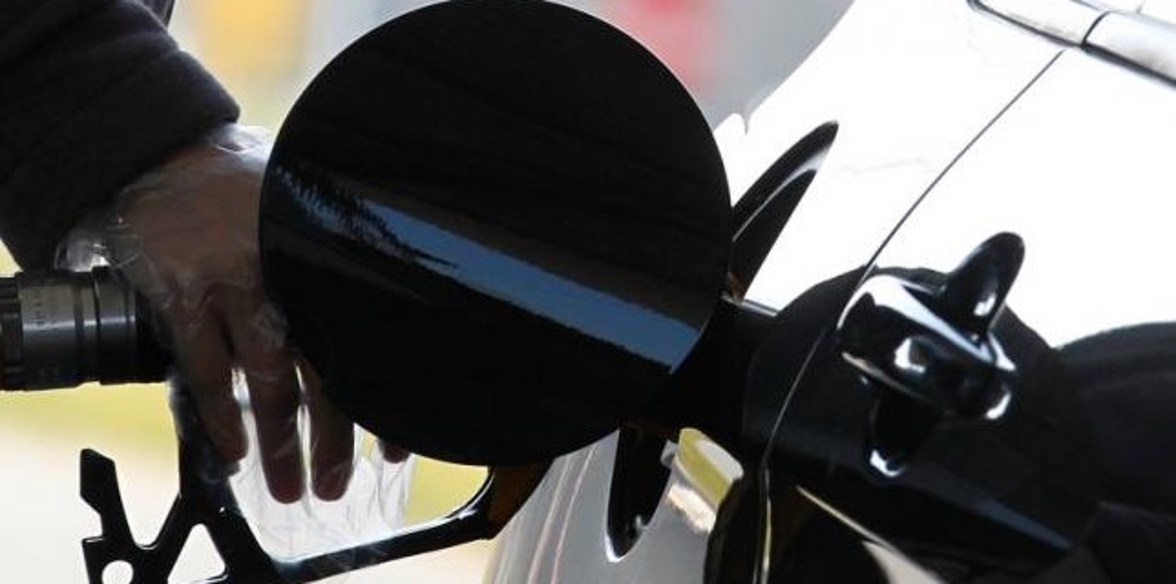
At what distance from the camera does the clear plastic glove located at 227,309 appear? Roughly 137.0 cm.
